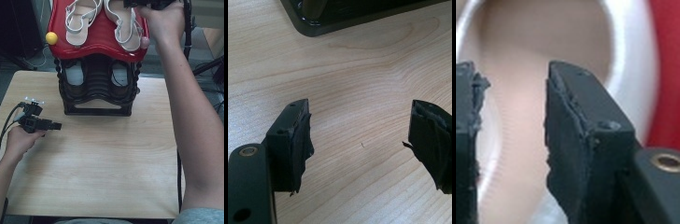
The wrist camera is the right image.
Depth reading at the spot at x=673, y=60? Round it. Reply in plain English.
The spot at x=673, y=60 is at a depth of 18 cm.

distance from camera to the spot at x=649, y=89? Round it. Reply in plain English.
The camera is separated from the spot at x=649, y=89 by 18 cm.

Distance between the spot at x=640, y=203 and the spot at x=649, y=89 please
Round it. Reply in plain English.
The distance of the spot at x=640, y=203 from the spot at x=649, y=89 is about 11 cm.

